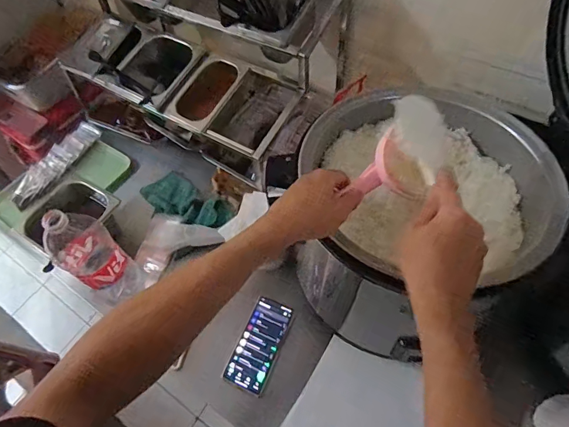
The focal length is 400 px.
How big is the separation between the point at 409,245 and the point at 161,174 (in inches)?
28.31

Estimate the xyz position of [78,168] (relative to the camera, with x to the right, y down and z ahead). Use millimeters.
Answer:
(-526, -117, 998)

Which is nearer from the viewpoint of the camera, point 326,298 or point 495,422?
point 495,422

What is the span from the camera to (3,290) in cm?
174.5

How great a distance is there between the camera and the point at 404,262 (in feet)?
1.372

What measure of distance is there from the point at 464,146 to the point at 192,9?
63.8cm

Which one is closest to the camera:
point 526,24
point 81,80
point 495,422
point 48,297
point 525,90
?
point 495,422

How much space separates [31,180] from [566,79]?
1113 mm

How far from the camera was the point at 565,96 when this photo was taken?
1.926ft

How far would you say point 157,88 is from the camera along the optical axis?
86.8 centimetres

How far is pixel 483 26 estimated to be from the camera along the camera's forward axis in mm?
691

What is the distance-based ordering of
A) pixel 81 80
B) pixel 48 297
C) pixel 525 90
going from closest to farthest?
pixel 525 90 → pixel 81 80 → pixel 48 297

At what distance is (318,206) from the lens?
426mm

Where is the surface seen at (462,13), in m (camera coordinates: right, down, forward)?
(0.311, -0.353, 0.700)

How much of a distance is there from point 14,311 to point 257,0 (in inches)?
67.52

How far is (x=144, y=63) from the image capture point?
90.2 cm

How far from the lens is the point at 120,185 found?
99.5 cm

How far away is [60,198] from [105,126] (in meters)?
0.255

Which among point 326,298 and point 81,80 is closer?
point 326,298

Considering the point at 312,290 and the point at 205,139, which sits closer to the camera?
the point at 312,290

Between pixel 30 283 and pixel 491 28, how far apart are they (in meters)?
1.917

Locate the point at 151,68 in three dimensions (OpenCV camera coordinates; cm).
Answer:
(-31.8, -34.6, 91.9)

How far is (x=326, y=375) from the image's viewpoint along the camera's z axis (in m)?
0.739
